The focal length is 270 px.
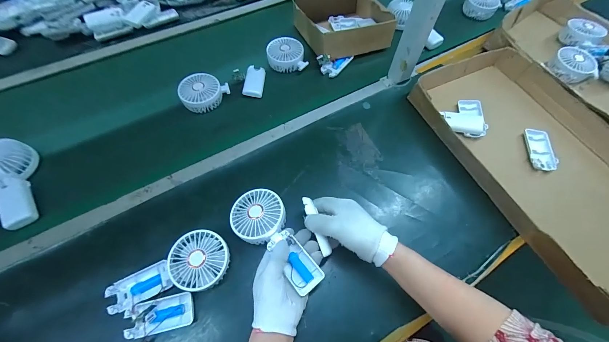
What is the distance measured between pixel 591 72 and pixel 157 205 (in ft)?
3.182

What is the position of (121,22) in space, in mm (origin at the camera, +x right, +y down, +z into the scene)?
(-468, -380, 686)

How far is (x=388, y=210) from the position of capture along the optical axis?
491mm

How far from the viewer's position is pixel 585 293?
407 millimetres

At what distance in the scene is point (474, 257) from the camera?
462 millimetres

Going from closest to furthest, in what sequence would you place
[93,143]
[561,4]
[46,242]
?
[46,242], [93,143], [561,4]

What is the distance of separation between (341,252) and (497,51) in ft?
1.955

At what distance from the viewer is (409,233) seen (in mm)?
474

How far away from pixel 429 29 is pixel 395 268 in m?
0.440

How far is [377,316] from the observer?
1.378 ft

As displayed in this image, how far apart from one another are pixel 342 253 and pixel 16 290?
1.754ft

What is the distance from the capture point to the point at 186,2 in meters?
0.740

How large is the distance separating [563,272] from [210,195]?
600 mm

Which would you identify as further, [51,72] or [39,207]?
[51,72]

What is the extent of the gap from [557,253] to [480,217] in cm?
11.4

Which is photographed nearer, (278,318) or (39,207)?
(278,318)

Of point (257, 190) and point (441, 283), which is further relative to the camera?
point (257, 190)

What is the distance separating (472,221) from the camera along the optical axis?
0.496 meters

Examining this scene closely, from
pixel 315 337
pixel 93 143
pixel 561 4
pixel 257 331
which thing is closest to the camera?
pixel 257 331

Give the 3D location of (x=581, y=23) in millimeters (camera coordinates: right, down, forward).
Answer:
(682, -363, 660)

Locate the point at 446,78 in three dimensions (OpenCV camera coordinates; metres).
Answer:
(0.320, -0.208, 0.605)

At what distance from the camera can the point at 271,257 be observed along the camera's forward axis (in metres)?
0.384

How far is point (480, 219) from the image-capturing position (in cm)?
49.8
